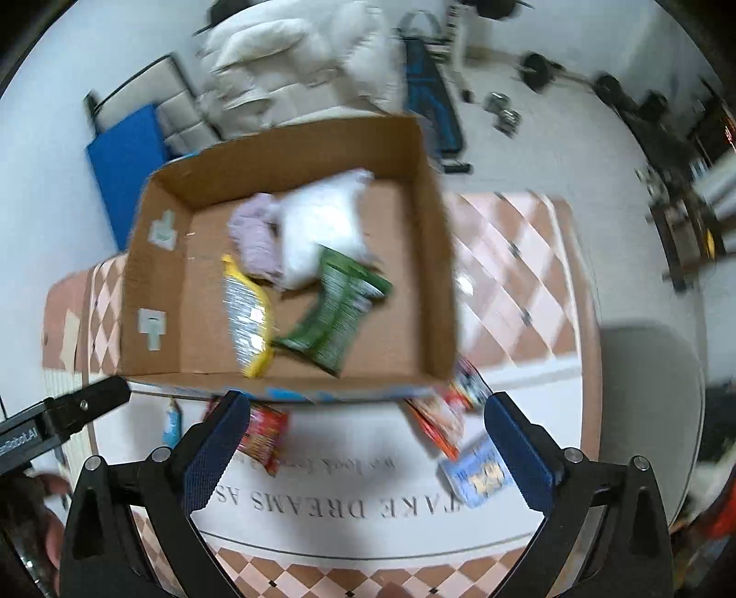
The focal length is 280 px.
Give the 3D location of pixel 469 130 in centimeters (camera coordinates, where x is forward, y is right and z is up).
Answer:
(113.3, 51.6, 90.5)

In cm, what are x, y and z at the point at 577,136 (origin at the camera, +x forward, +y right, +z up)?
(110.4, 127.7, 107.0)

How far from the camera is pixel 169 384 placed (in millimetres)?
213

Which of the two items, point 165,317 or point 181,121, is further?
point 181,121

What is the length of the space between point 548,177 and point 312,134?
4.410 ft

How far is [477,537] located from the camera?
258mm

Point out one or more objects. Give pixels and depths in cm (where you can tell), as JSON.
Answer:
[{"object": "weight bench", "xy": [428, 101], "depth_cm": 101.1}, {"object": "green pouch", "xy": [336, 308], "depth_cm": 24.0}, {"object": "light blue packet", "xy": [476, 474], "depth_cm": 25.1}, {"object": "white cloth", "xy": [320, 226], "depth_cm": 26.3}, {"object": "blue mat", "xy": [124, 166]}, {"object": "pale purple cloth", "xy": [255, 235], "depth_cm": 28.9}]

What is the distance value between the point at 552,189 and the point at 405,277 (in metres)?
1.263

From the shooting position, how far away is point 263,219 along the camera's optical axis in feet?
0.963

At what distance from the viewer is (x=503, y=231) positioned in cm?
31.4

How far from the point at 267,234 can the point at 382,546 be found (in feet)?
1.309

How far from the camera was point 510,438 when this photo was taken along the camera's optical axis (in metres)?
0.082

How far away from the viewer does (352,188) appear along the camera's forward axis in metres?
0.279

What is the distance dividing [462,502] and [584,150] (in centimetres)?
185.5

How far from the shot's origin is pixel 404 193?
0.318m

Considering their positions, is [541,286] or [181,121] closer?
[541,286]

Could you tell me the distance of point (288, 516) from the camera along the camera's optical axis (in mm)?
280

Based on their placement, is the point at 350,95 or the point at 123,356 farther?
the point at 350,95
